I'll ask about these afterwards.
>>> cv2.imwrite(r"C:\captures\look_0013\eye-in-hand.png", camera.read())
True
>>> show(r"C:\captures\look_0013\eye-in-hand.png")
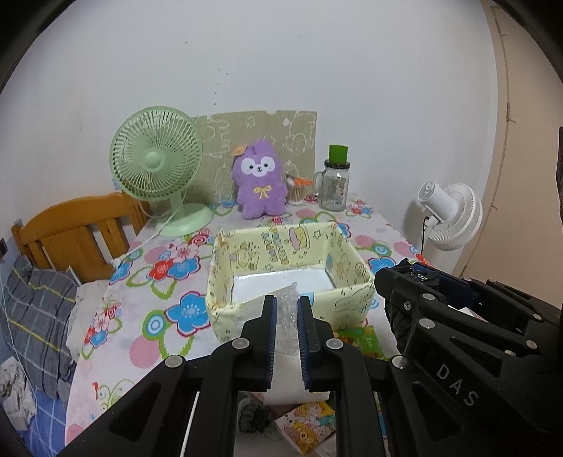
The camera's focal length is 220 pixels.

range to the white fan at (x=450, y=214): 62.9 cm.
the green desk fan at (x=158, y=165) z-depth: 36.2 cm.
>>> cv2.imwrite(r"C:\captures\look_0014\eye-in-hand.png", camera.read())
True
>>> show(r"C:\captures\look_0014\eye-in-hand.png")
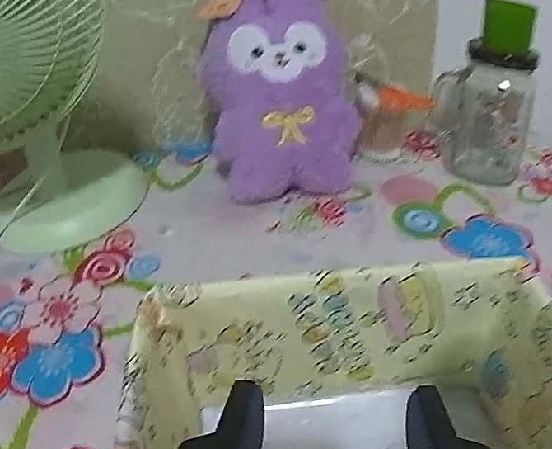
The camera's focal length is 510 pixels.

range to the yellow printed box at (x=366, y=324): 24.9 cm.
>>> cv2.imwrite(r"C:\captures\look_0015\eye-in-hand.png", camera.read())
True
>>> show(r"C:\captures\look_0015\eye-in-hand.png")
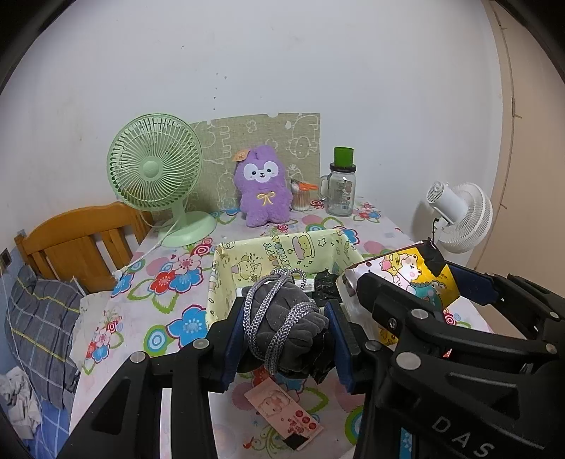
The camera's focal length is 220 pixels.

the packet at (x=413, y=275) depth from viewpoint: 11.7 cm.
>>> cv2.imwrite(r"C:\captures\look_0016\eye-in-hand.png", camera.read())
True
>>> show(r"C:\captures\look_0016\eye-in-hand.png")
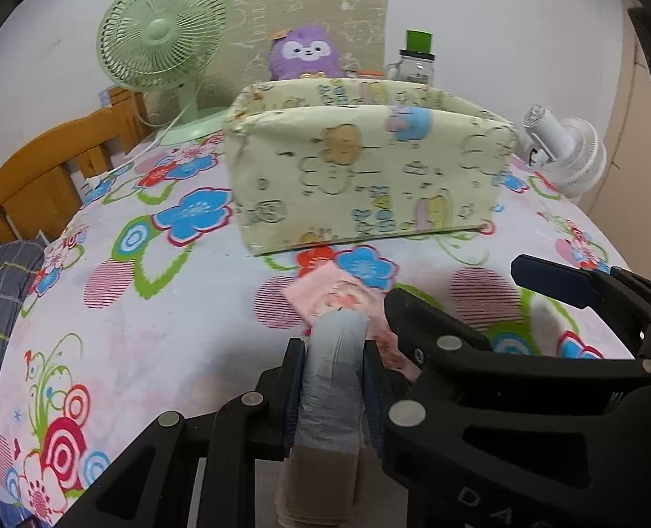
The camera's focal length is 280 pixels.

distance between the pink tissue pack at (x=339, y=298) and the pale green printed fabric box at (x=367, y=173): 7.3 cm.
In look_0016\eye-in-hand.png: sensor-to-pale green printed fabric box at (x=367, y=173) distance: 15.3 cm.
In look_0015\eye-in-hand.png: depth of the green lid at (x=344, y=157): 50.6 cm.
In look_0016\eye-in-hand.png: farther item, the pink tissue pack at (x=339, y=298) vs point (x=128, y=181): Point (x=128, y=181).
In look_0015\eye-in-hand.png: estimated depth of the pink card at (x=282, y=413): 18.7 cm.
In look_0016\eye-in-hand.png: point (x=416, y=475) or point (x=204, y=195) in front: Point (x=416, y=475).
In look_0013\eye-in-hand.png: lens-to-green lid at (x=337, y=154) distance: 52.6 cm.
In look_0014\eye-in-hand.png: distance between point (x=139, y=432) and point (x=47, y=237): 30.5 cm.
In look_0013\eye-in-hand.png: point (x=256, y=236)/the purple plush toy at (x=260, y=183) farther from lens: The purple plush toy at (x=260, y=183).
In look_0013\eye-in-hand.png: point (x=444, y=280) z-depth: 11.4 cm.
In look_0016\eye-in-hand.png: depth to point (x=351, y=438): 8.5 cm.
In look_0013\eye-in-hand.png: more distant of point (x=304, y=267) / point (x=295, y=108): Point (x=295, y=108).
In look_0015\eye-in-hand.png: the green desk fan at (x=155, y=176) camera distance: 35.6 cm.
